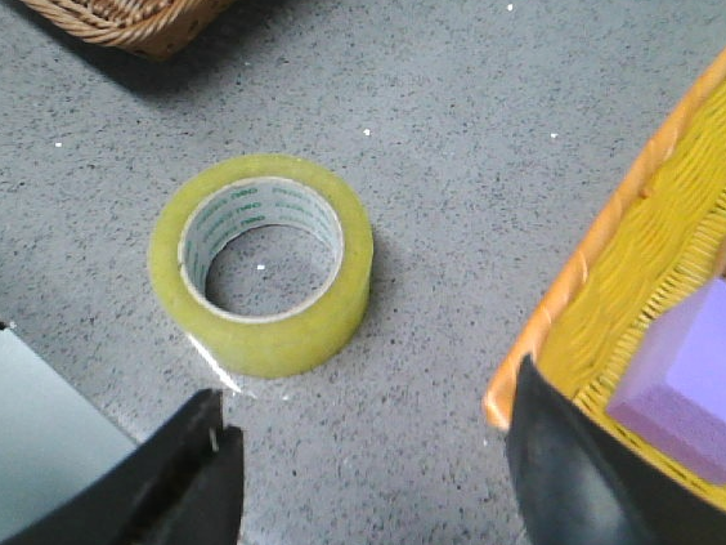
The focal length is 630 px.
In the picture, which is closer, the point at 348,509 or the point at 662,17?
the point at 348,509

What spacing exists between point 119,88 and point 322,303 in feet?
0.733

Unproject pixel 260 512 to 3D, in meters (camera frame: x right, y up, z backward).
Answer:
(-0.049, -0.115, -0.309)

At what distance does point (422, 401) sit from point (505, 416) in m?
0.084

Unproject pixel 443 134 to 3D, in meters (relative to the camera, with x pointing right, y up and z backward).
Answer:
(0.051, 0.088, -0.402)

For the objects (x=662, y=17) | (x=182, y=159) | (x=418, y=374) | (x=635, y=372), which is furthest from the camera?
(x=662, y=17)

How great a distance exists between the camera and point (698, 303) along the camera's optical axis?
0.280m

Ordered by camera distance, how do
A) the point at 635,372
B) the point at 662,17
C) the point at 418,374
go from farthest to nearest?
the point at 662,17 → the point at 418,374 → the point at 635,372

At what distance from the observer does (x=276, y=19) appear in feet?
1.442

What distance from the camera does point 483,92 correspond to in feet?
1.366

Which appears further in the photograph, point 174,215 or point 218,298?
point 218,298

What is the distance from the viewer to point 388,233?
0.373m

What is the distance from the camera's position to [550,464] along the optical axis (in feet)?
0.308

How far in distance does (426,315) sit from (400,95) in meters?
0.153

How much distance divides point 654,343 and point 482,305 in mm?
89

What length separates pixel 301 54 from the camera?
0.427 metres

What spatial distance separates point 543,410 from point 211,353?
0.243 m

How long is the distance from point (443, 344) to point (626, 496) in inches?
10.63

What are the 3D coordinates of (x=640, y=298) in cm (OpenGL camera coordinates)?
(14.6, -1.3, -33.6)

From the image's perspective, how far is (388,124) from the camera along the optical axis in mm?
405

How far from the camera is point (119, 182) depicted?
385mm

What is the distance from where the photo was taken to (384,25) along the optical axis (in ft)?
1.441

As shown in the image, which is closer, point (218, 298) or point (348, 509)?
point (348, 509)
